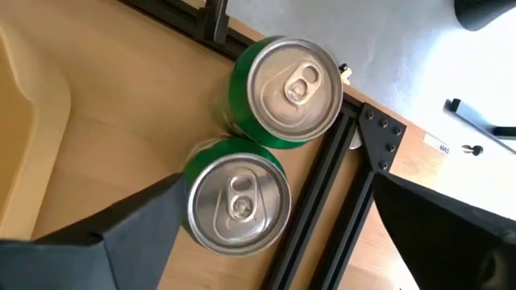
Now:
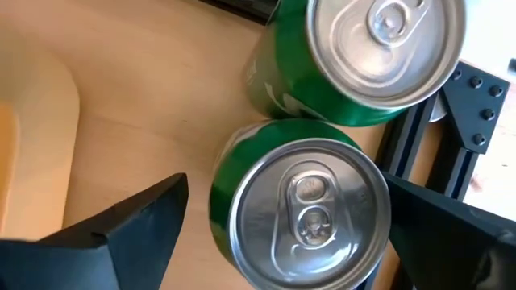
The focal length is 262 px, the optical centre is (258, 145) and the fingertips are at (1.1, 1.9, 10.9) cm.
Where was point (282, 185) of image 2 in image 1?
[224, 181]
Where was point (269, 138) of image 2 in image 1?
[220, 150]
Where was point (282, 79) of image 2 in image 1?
[232, 113]
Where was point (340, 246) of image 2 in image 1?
[258, 221]
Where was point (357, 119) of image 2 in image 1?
[276, 145]
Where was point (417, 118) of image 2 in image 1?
[340, 144]
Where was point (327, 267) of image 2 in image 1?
[249, 234]
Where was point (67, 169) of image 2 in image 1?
[52, 161]
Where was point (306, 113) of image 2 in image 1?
[246, 136]
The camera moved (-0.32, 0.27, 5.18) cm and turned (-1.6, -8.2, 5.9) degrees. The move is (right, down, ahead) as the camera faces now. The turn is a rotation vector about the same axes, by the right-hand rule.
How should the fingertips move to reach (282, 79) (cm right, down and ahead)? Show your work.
In image 1: (232, 113)
Lens distortion: small
Without the rotation = (232, 113) rotated by (1.6, 8.2, -5.9) degrees = (266, 107)
Shift in y = 107 − 79 = 28 px
Pixels from centre = 107 − 145 = -38 px
Depth = (focal length × move down − pixels from centre × move ahead) / shift = (262 × 0.27 − (-38) × 5.18) / 28 = (70.74 − (-196.84)) / 28 = 267.58 / 28 = 9.6 cm
Right of the camera = (x − centre x) × depth / focal length = (282 − 258) × 9.6 / 262 = 0.9 cm
Down from the camera = (y − centre y) × depth / focal length = (79 − 145) × 9.6 / 262 = -2.4 cm
Offset = (right, down, depth) − fingertips = (0.9, -2.4, 9.6) − (1.1, 1.9, 10.9) = (-0.2, -4.3, -1.3) cm
Between the fingers? no
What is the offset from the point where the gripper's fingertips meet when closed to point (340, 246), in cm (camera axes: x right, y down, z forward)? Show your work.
In image 1: (258, 221)
Lens distortion: small
Without the rotation = (258, 221) rotated by (1.6, 8.2, -5.9) degrees = (303, 212)
Shift in x = 303 − 340 = -37 px
Pixels from centre = 303 − 258 = 45 px
Depth = (focal length × move right − pixels from centre × move ahead) / shift = (262 × (-0.32) − 45 × 5.18) / (-37) = (-83.84 − 233.1) / (-37) = -316.94 / (-37) = 8.6 cm
Right of the camera = (x − centre x) × depth / focal length = (340 − 258) × 8.6 / 262 = 2.7 cm
Down from the camera = (y − centre y) × depth / focal length = (246 − 145) × 8.6 / 262 = 3.3 cm
Offset = (right, down, depth) − fingertips = (2.7, 3.3, 8.6) − (1.1, 1.9, 10.9) = (1.6, 1.4, -2.3) cm
Between the fingers? maybe
